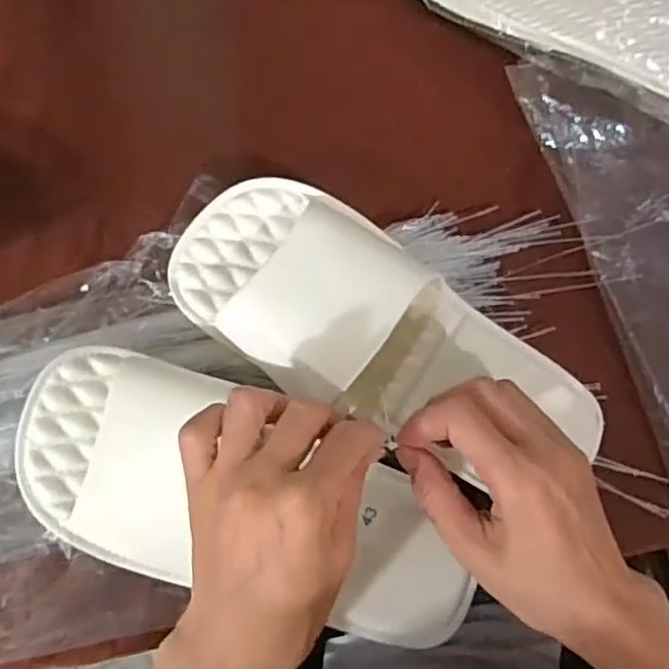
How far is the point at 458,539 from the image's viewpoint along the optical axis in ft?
0.988

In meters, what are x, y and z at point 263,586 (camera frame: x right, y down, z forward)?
(-0.029, 0.100, 0.257)

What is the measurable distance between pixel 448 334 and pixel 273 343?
11.3cm

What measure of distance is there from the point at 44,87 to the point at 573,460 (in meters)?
0.431

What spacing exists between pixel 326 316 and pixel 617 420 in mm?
198

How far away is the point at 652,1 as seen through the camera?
1.323 ft

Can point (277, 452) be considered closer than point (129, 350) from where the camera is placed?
Yes

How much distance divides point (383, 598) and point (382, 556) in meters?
0.022

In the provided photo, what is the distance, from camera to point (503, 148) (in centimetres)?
45.1

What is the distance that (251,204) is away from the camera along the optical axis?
0.388m

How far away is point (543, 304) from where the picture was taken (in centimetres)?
42.1

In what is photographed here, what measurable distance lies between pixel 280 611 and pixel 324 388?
11.1 centimetres

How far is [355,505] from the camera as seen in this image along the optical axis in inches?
11.59

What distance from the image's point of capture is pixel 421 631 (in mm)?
352

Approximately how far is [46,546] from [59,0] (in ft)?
1.281

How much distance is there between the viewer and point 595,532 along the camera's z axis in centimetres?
29.1

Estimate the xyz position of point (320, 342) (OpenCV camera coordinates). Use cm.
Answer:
(-0.8, 0.4, 34.0)

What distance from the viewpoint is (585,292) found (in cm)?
40.8

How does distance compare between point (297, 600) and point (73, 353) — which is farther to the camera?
point (73, 353)

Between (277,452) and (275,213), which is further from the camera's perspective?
(275,213)

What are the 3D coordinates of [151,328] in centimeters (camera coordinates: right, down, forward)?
(-11.5, -0.4, 39.6)
